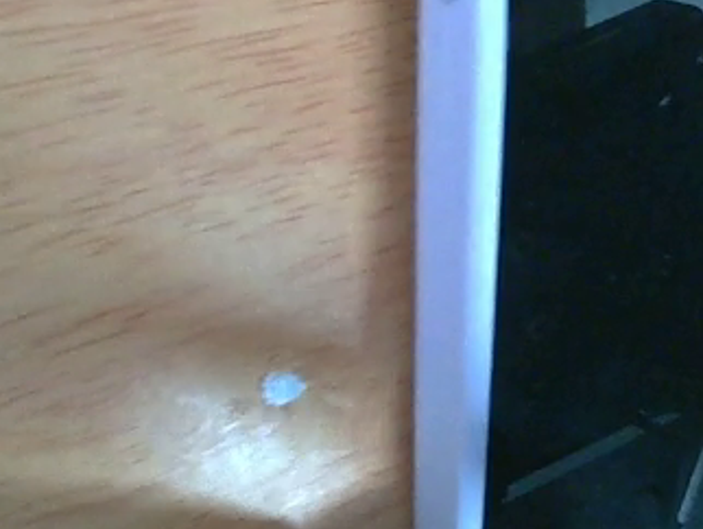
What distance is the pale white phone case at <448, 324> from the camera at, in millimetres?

About 89 mm from the camera.

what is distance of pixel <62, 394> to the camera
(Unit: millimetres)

That's 81 mm.

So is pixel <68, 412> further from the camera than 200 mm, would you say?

No

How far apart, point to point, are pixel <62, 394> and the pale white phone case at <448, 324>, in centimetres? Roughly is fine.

Straight line: 4 cm.

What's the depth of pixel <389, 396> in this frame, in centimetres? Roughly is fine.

10 cm, roughly.

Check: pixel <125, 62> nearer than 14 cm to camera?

Yes

